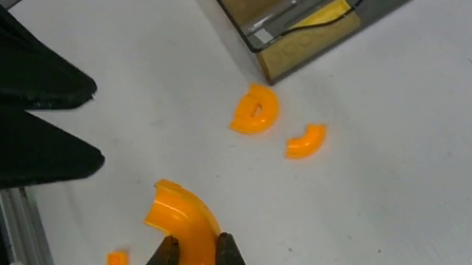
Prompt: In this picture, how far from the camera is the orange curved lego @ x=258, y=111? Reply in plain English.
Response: The orange curved lego @ x=258, y=111 sits 392 millimetres from the camera.

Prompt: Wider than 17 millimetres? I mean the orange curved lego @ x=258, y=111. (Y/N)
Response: Y

